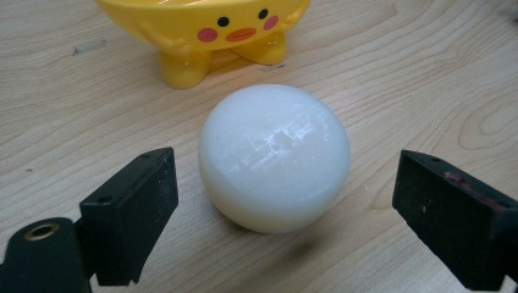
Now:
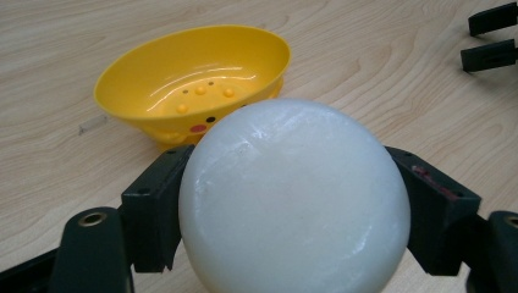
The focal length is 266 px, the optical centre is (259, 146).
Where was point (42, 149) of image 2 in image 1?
[29, 66]
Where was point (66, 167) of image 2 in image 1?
[54, 87]
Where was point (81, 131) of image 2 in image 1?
[75, 52]
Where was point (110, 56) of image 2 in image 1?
out of view
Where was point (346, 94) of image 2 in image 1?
[380, 37]
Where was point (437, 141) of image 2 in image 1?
[489, 91]
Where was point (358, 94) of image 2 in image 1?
[394, 38]
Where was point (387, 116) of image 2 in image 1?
[428, 62]
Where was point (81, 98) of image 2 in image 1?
[79, 20]
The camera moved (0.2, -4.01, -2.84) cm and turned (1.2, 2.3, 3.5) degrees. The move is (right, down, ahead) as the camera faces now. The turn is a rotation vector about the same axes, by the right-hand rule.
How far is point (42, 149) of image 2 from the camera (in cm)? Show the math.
In image 1: (29, 66)
Lens distortion: small
Corrected for the turn = (29, 66) rotated by (-1.2, -2.3, -3.5) degrees = (7, 84)
Parallax in y = 84 − 149 = -65 px
Pixels from centre = 84 − 146 = -62 px
Depth = (focal length × move down − pixels from centre × move ahead) / parallax = (266 × (-4.01) − (-62) × (-2.84)) / (-65) = (-1066.66 − 176.08) / (-65) = -1242.74 / (-65) = 19.1 cm
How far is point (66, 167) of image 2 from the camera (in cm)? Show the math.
In image 1: (54, 87)
Lens distortion: small
Corrected for the turn = (54, 87) rotated by (-1.2, -2.3, -3.5) degrees = (34, 104)
Parallax in y = 104 − 167 = -63 px
Pixels from centre = 104 − 146 = -42 px
Depth = (focal length × move down − pixels from centre × move ahead) / parallax = (266 × (-4.01) − (-42) × (-2.84)) / (-63) = (-1066.66 − 119.28) / (-63) = -1185.94 / (-63) = 18.8 cm
